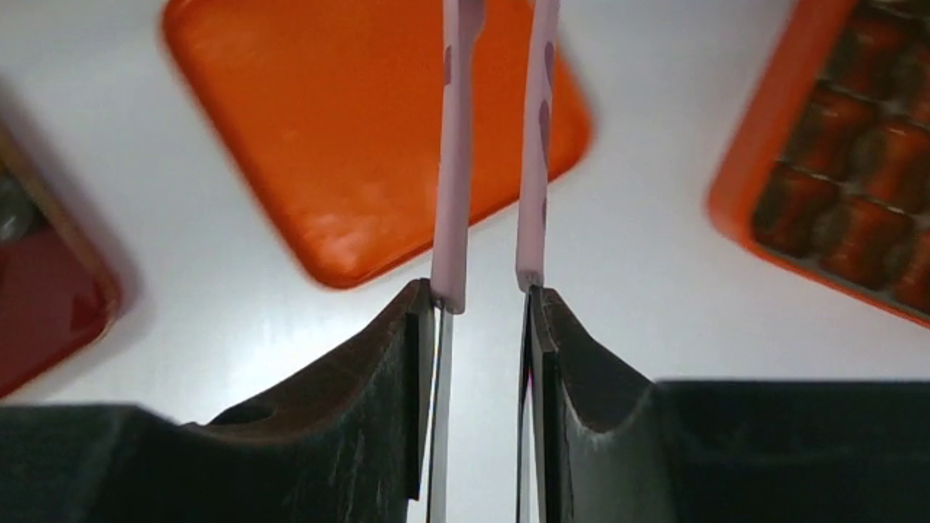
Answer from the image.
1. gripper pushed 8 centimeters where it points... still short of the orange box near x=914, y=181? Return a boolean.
True
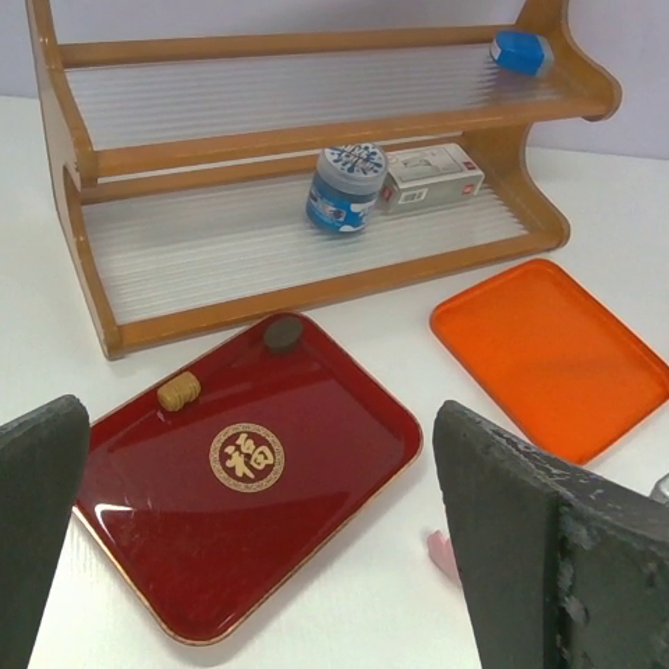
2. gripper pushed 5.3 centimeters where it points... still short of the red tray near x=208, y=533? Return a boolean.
True
